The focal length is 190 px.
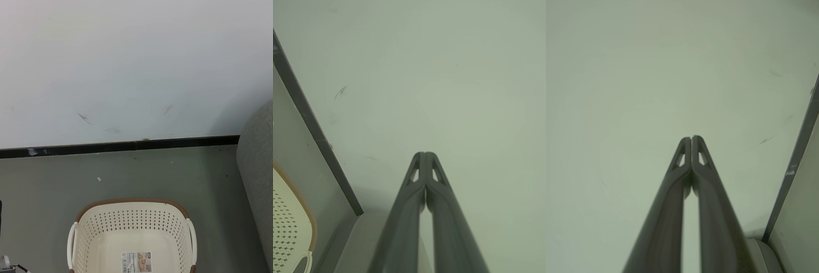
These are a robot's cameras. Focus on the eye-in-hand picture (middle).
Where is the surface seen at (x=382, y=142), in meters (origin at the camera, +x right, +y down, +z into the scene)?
(-0.091, 0.021, 0.658)

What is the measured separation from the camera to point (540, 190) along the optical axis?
641mm

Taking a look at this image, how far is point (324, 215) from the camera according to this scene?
28.01 inches

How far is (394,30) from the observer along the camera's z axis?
0.459 m

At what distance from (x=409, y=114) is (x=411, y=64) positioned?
150 mm

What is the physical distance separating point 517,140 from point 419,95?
1.112ft

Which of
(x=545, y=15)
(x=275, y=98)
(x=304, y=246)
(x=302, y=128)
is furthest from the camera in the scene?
(x=302, y=128)

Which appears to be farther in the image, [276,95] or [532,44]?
[276,95]

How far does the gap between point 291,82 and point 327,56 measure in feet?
0.516

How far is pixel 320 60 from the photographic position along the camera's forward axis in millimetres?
540

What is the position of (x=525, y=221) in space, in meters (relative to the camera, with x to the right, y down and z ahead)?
(0.493, 0.362, 0.742)

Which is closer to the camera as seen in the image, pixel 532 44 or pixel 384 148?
pixel 532 44

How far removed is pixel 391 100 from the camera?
564 mm

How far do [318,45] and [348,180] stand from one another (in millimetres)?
518

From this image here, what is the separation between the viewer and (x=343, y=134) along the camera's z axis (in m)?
0.671

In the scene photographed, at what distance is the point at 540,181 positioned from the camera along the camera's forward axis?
618mm

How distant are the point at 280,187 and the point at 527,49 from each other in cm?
65.5

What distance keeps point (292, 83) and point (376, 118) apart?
276 mm

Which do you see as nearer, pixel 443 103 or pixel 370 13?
pixel 370 13

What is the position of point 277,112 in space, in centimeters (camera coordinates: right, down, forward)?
(-38.3, -6.9, 56.4)

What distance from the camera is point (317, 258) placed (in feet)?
2.139

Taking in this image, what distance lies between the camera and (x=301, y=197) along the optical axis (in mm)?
444

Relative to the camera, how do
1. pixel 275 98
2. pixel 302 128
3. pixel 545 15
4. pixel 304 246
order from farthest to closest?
pixel 302 128 → pixel 275 98 → pixel 304 246 → pixel 545 15
